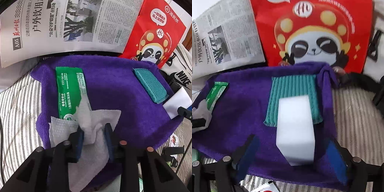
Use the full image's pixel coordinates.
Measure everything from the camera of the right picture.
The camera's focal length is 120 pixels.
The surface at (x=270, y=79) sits 259 mm from the camera.
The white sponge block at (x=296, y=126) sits 88 mm from the camera.
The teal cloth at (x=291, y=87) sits 218 mm from the camera.
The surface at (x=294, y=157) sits 104 mm from the camera.
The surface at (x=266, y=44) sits 235 mm from the camera.
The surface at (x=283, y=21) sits 188 mm from the camera.
